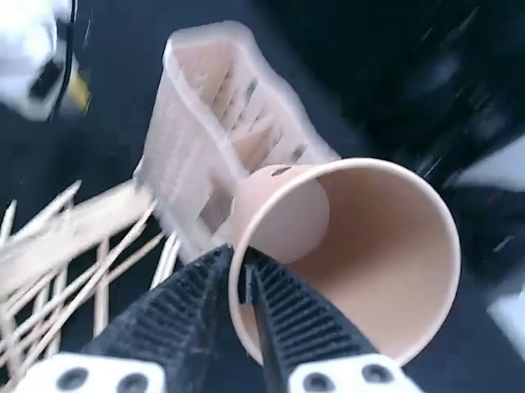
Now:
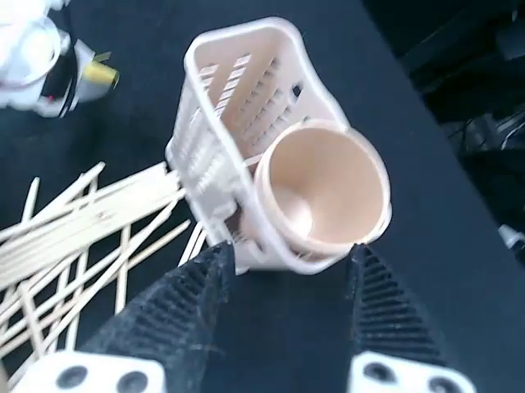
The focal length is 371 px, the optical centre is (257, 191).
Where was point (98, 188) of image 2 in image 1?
[74, 205]
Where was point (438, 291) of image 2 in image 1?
hidden
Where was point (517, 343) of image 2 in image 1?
[478, 311]
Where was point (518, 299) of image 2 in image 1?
[467, 272]
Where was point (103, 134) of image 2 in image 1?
[73, 156]
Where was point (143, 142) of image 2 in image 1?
[112, 160]
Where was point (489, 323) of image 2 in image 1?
hidden
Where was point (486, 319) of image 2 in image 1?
hidden
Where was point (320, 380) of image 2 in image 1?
hidden
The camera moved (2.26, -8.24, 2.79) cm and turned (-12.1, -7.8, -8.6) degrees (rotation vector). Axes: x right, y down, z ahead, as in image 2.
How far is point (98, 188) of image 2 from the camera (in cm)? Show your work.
Same point in image 1: (74, 205)
Lens distortion: small
Corrected for the turn = (74, 205) rotated by (12.1, 7.8, 8.6) degrees = (136, 104)
Shift in y = 104 - 188 = -84 px
Pixels from centre = 104 - 191 = -87 px
Depth = (focal length * move down - pixels from centre * move ahead) / shift = (371 * (-8.24) - (-87) * 2.79) / (-84) = (-3057.04 - (-242.73)) / (-84) = -2814.31 / (-84) = 33.5 cm
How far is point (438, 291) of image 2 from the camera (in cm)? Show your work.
Same point in image 1: hidden, so can't triangulate
Estimated depth: about 43.2 cm
